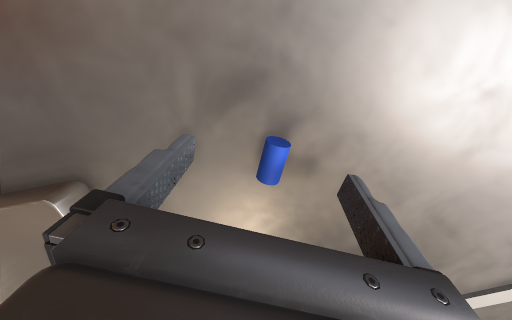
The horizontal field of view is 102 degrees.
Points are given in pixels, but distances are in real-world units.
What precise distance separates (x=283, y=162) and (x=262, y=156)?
0.017 m

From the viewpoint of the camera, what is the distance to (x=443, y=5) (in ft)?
0.401

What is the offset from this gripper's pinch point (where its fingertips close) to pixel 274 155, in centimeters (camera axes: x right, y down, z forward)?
(0.4, -0.8, 0.1)

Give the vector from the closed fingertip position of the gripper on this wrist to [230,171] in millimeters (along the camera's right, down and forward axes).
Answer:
(-33, 5, 33)

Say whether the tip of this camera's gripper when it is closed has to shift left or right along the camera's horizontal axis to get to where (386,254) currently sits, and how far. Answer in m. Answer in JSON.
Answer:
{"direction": "right", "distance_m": 0.049}

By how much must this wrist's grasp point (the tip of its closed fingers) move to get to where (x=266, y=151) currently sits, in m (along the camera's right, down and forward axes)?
(-0.002, -0.011, 0.003)

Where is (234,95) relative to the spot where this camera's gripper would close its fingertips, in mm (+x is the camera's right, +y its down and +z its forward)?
(-26, -53, 2)

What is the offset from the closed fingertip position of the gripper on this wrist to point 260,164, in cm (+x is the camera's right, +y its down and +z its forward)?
(-0.6, -0.1, 1.2)

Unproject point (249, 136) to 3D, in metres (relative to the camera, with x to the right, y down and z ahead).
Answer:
(-0.005, -0.019, 0.169)

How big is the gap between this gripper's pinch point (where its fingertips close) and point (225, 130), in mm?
48

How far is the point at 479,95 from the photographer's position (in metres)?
0.143

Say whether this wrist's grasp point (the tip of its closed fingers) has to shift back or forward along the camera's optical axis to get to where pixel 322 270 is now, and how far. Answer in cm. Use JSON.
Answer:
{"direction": "back", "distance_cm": 9.4}

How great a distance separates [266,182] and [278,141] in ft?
0.110

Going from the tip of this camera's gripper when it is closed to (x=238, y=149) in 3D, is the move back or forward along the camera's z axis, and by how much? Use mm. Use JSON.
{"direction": "forward", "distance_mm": 23}

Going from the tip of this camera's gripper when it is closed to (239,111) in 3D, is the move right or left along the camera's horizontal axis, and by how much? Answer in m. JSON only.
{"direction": "left", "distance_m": 0.023}

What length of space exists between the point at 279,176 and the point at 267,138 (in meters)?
0.032

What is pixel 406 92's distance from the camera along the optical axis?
0.145 metres

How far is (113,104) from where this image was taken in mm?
165

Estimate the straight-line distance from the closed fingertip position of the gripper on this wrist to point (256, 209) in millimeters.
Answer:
68

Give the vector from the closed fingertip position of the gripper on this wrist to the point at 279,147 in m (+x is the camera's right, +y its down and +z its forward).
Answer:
(0.007, -0.014, -0.003)
